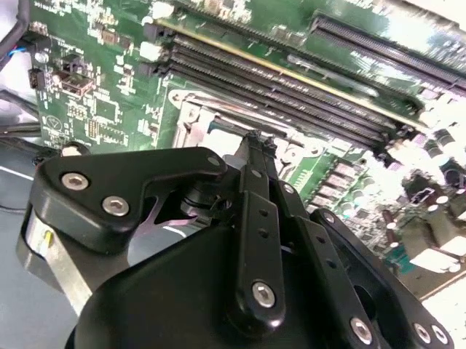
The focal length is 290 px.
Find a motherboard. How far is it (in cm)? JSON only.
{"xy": [353, 83], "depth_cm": 14.1}
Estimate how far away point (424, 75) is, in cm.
14.0
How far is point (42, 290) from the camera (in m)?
0.189
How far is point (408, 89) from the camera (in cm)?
15.3
